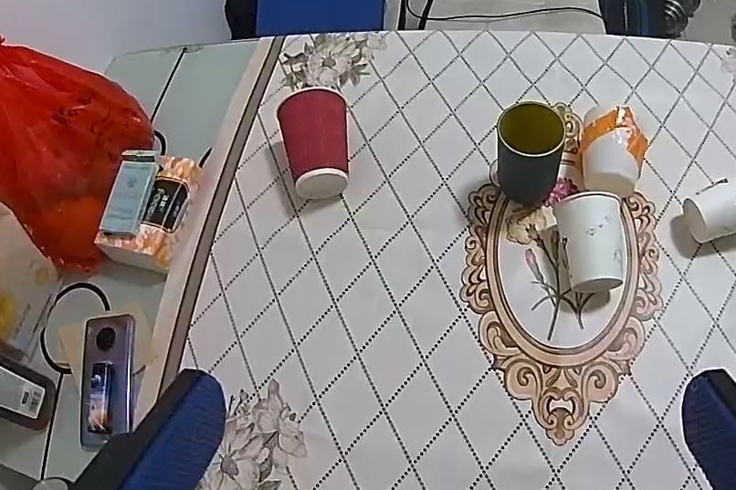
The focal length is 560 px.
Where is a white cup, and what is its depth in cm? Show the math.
Position in the image: (591, 225)
Edges: (584, 192), (597, 292)
Apparent size = √((597 − 584)² + (292 − 192)²) = 101 px
Physical size ≈ 10.3 cm
Depth = focal length × physical size / apparent size = 560 × 10.3 / 101 = 57.1 cm
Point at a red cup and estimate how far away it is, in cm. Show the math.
Position in the image: (311, 114)
Edges: (310, 88), (316, 199)
Apparent size = √((316 − 310)² + (199 − 88)²) = 111 px
Physical size ≈ 13.3 cm
Depth = focal length × physical size / apparent size = 560 × 13.3 / 111 = 67.1 cm
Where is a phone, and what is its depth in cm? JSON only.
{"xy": [109, 394], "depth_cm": 53.5}
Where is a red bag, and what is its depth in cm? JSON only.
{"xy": [43, 127], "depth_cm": 55.1}
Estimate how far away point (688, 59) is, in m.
0.761
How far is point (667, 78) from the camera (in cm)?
74.4
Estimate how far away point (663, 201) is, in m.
0.640
